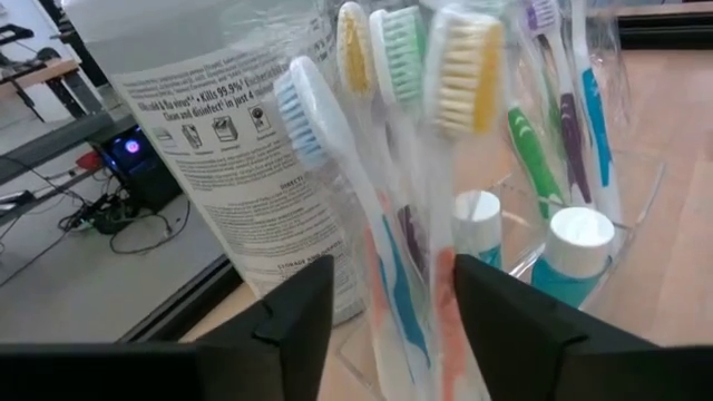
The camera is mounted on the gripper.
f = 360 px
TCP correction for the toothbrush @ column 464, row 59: Right 0.017 m and up 0.059 m
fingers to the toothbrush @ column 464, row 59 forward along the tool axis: 0.005 m
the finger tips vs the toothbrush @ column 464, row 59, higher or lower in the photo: Lower
